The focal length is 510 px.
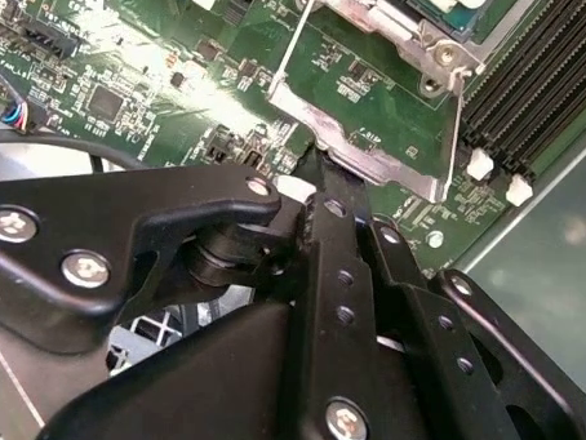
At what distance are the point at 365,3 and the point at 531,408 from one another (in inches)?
5.23

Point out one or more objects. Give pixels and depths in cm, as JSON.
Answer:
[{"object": "thin levers", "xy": [288, 54], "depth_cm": 18.3}, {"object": "cover", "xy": [364, 160], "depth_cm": 15.8}]

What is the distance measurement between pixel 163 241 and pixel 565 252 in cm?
17.8

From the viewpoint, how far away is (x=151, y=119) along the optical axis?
199 mm

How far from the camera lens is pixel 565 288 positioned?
8.76 inches

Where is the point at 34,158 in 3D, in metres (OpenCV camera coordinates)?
(-0.113, -0.027, 0.222)

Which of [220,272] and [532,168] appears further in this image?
[532,168]

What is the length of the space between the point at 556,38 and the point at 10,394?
0.642 feet

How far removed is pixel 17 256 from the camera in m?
0.066

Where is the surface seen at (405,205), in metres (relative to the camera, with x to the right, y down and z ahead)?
(0.048, -0.006, 0.218)

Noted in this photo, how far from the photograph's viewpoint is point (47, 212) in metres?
0.075

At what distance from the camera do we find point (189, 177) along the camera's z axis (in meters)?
0.105

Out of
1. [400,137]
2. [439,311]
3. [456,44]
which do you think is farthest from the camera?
[400,137]

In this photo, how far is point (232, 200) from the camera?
106mm

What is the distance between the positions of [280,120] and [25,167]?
0.388 feet

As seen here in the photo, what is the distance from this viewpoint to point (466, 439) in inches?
2.76

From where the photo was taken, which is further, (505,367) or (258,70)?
(258,70)

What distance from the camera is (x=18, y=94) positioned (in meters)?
0.178
